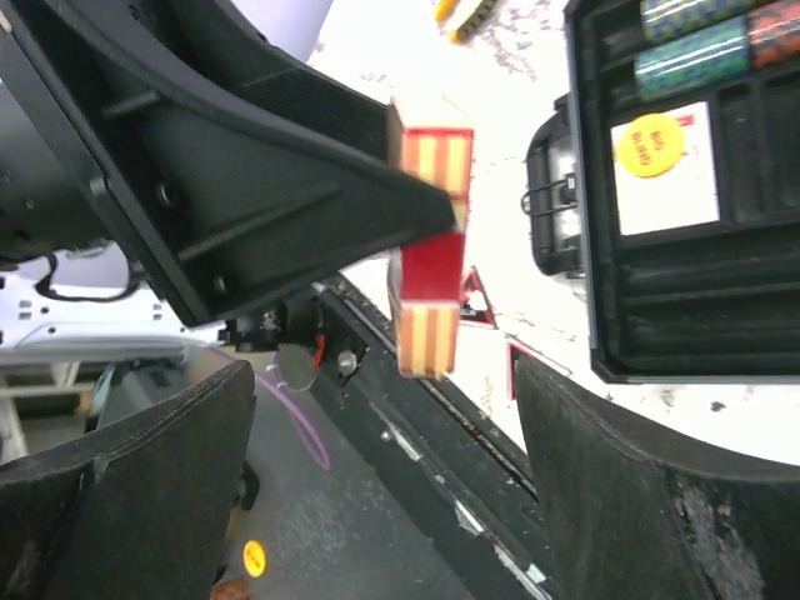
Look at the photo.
In this image, is the yellow button at pixel x=651, y=146 narrower than 1.4 inches?
1) No
2) Yes
1

